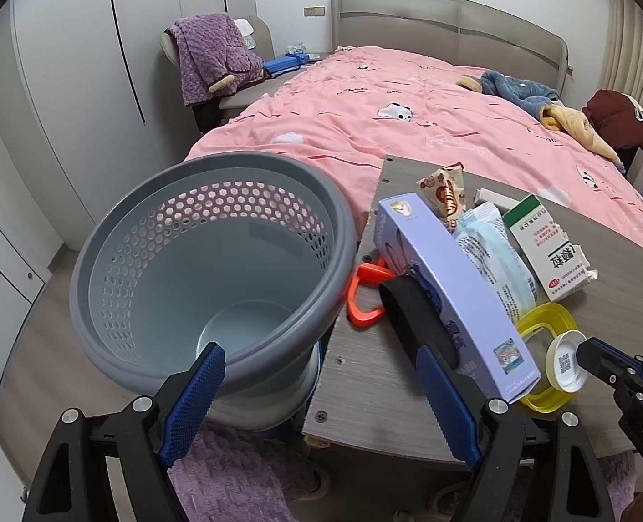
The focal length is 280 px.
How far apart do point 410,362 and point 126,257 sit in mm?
307

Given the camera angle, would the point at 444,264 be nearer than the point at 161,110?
Yes

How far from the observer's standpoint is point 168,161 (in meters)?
1.329

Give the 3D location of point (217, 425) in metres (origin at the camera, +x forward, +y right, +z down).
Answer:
(0.306, -0.138, 0.216)

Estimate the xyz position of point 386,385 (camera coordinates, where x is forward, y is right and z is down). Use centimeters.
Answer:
(15.7, 4.0, 7.6)

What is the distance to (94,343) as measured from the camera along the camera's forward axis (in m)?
0.142

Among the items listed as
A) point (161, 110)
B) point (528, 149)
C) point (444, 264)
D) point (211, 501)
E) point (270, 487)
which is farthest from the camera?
point (161, 110)

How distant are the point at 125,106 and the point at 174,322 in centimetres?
121.9

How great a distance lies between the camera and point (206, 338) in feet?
1.381

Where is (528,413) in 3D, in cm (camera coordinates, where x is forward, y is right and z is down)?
(13.2, 14.4, 10.2)

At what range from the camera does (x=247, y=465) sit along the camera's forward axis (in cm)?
26.5

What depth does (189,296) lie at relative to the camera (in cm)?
38.2

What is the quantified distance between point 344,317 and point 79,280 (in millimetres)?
233

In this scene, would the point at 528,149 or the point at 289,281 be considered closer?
the point at 289,281

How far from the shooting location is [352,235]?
0.211 metres

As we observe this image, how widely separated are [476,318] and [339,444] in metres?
0.107

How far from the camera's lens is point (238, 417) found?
13.48 inches

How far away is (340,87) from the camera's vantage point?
81.3 cm

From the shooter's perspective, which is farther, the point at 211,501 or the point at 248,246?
the point at 248,246

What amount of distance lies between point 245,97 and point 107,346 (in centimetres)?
123.8

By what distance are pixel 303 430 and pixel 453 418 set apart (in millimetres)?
101

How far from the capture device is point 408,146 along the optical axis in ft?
1.665

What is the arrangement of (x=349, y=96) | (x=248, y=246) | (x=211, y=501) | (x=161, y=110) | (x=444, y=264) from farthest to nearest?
1. (x=161, y=110)
2. (x=349, y=96)
3. (x=248, y=246)
4. (x=211, y=501)
5. (x=444, y=264)
